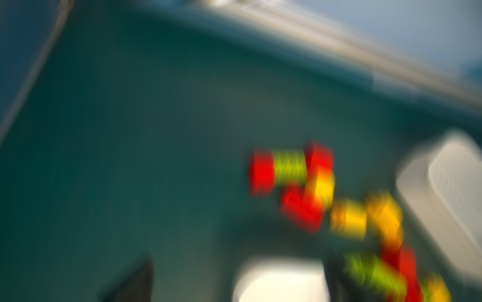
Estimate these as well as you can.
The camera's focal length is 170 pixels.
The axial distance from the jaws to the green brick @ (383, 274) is 9.4 cm.
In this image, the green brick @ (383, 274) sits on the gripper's right.
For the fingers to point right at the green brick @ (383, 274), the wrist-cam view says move down.
